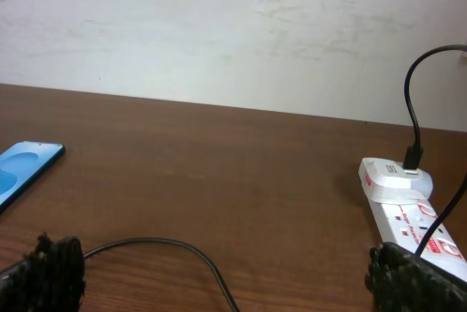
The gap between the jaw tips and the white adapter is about 30.7 cm.
